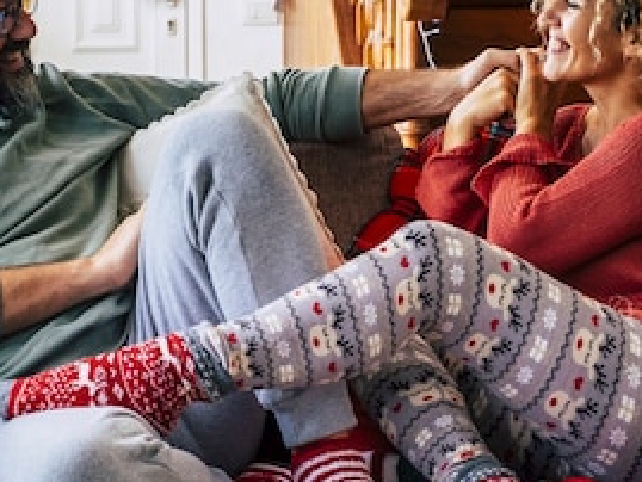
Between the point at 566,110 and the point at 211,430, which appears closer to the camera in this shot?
the point at 211,430

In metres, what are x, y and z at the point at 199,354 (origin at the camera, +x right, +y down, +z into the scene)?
(-0.14, 0.13, 2.22)

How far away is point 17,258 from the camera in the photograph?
263cm

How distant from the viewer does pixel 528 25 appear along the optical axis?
497 centimetres

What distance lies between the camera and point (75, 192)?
275cm

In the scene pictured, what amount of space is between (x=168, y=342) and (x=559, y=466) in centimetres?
56

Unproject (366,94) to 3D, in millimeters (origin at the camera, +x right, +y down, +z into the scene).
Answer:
(68, -222, 2916)

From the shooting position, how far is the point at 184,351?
2224 mm

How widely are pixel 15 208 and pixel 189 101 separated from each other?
0.41m

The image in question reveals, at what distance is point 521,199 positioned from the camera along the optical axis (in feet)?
8.48

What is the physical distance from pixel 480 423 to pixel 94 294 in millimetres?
541

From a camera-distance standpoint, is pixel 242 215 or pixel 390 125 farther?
pixel 390 125

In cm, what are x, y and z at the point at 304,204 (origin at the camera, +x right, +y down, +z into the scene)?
(-2, -5, 242)

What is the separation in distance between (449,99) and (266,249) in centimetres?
66

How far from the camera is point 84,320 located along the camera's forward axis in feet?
8.39

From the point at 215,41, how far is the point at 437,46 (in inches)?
96.4

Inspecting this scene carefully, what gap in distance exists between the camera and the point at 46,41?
7257 millimetres

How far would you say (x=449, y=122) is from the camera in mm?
2882

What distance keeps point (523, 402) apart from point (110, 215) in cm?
72

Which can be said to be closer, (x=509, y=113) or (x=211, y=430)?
(x=211, y=430)

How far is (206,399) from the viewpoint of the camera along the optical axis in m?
2.25
